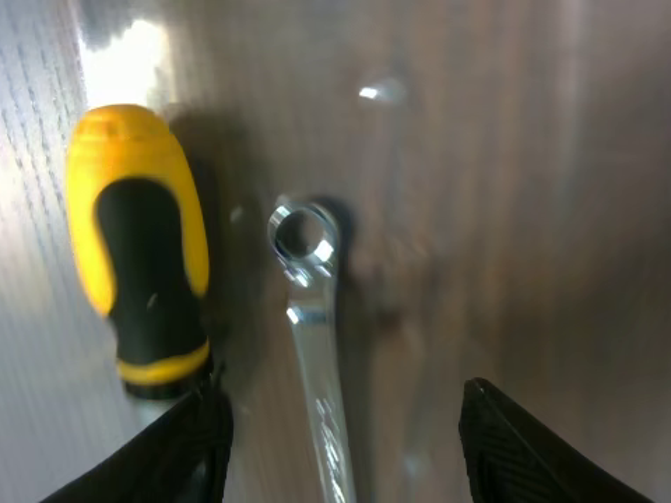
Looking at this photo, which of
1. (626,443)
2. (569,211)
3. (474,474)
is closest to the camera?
(474,474)

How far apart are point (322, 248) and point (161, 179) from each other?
0.050 meters

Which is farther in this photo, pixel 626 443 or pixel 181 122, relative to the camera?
pixel 626 443

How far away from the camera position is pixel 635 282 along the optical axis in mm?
136

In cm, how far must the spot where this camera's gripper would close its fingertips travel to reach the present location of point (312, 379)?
5.6

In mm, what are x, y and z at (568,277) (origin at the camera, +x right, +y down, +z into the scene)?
(71, 8, 136)

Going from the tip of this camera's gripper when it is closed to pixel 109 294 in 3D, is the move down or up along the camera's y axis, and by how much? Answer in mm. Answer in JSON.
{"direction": "up", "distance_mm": 25}

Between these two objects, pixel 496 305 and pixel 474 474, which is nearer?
pixel 474 474

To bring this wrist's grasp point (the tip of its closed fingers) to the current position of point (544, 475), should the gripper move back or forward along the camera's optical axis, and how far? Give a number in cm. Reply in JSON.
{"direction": "back", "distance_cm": 3.4}

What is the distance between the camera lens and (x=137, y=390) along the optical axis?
11.0cm

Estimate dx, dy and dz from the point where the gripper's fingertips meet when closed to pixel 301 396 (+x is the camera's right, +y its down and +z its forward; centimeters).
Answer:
(-1.3, 1.4, 5.6)

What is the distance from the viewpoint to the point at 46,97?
12.8 centimetres

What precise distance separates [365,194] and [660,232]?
0.088 metres

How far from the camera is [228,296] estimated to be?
0.468ft

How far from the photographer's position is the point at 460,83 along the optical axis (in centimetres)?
12.3

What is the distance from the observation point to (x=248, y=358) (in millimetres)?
148

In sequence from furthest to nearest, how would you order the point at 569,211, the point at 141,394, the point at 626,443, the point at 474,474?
the point at 626,443 → the point at 569,211 → the point at 141,394 → the point at 474,474

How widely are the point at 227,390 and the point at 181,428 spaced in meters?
0.083

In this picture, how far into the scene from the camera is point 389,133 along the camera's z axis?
12.7cm

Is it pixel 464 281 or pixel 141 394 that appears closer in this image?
pixel 141 394

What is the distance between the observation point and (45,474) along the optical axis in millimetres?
165

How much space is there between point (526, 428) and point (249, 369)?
3.81 inches

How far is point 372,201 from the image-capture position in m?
0.133

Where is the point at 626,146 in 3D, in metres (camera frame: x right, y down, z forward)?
(0.082, -0.030, 0.125)

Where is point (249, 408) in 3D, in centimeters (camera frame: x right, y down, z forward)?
(-2.9, 5.3, 15.3)

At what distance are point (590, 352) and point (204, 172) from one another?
13.2 centimetres

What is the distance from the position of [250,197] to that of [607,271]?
110mm
